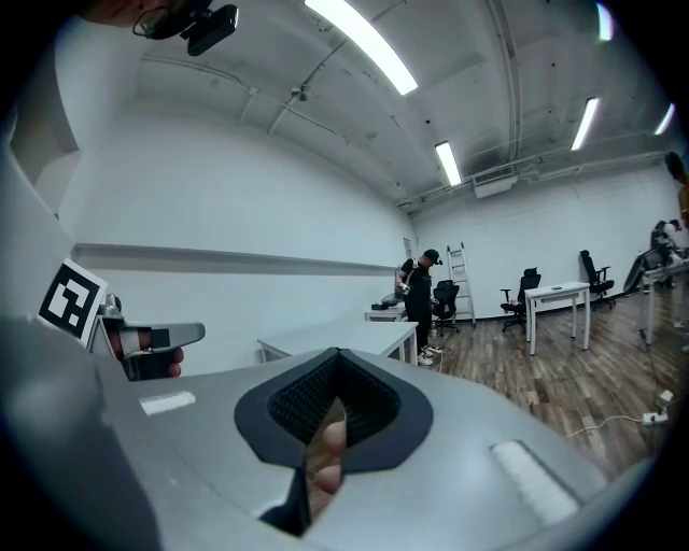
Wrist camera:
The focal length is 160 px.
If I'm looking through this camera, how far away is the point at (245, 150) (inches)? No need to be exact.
50 in

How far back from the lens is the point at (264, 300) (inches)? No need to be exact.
54 in

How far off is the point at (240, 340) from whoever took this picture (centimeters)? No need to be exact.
116 cm

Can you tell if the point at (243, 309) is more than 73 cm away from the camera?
yes

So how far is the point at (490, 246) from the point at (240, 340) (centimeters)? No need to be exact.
453 cm

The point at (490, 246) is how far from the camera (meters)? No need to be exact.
2.82 m

